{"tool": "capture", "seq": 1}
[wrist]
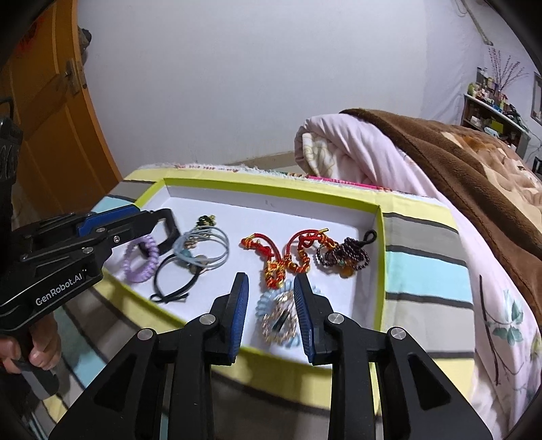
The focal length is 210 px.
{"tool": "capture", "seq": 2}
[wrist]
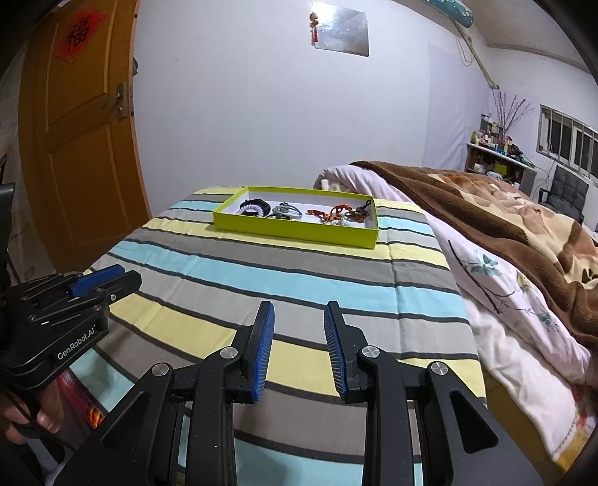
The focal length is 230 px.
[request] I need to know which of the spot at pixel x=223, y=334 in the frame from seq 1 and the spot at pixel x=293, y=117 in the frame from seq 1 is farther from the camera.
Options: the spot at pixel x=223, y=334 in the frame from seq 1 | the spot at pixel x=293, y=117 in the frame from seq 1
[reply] the spot at pixel x=293, y=117 in the frame from seq 1
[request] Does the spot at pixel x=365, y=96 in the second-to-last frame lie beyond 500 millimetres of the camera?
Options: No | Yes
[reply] Yes
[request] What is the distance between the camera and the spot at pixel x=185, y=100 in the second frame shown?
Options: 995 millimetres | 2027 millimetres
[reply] 995 millimetres
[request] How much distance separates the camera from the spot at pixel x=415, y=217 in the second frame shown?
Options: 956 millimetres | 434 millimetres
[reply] 434 millimetres
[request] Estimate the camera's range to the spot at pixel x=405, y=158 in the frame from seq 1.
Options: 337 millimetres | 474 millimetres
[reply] 337 millimetres
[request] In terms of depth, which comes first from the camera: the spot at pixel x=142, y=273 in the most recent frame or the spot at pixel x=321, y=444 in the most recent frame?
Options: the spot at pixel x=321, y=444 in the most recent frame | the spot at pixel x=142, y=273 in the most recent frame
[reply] the spot at pixel x=321, y=444 in the most recent frame
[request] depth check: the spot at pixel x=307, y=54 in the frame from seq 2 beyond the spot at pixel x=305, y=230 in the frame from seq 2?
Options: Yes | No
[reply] Yes
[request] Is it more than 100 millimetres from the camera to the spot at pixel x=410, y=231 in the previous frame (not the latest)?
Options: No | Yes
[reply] Yes
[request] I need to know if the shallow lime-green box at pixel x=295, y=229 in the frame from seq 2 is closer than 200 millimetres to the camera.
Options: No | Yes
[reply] No
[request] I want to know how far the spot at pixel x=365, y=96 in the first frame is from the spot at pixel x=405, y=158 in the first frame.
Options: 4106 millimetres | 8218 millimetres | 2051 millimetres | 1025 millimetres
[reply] 1025 millimetres
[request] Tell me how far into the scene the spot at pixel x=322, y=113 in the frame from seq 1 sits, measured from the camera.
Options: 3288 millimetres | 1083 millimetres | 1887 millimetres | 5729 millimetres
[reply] 1083 millimetres
